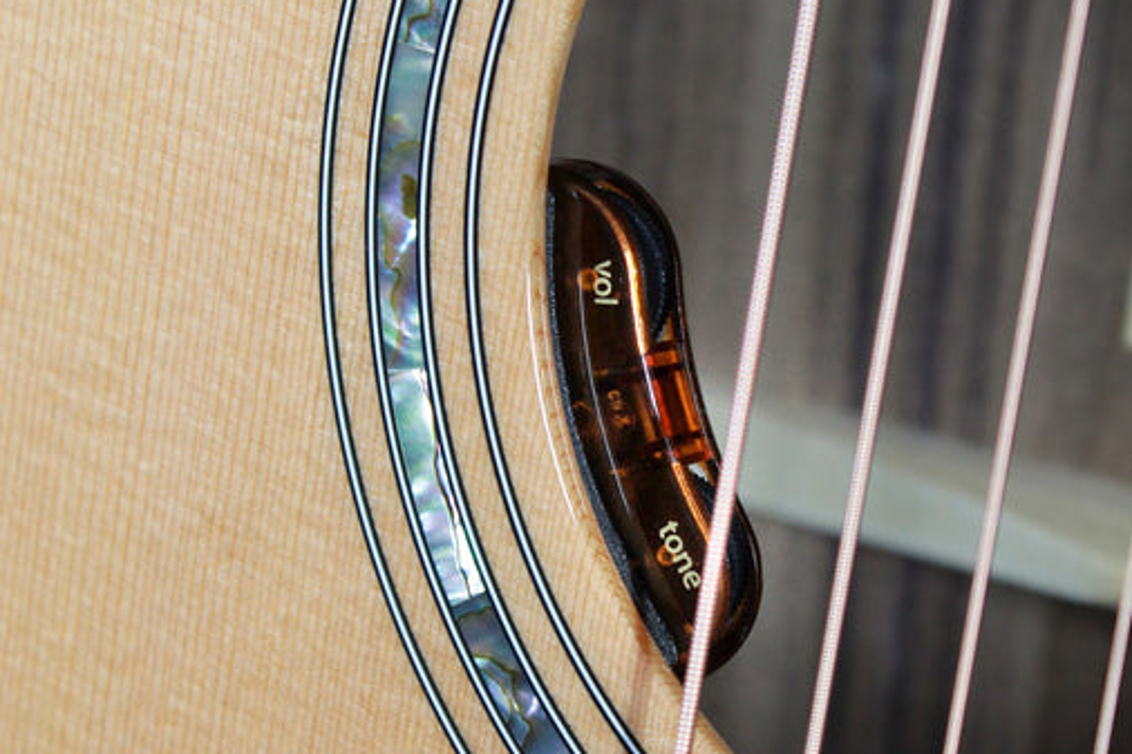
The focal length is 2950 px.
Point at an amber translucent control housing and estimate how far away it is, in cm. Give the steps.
Pixel: (640, 406)
Endpoints: (573, 159), (712, 665)
Apparent size = √((712 - 573)² + (665 - 159)²) = 525 px
Actual size ≈ 3.7 cm
Distance = focal length × actual size / apparent size = 2950 × 3.7 / 525 = 20.8 cm
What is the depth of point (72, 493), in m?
0.215
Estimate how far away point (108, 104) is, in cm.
20.7
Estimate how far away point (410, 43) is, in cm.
19.6
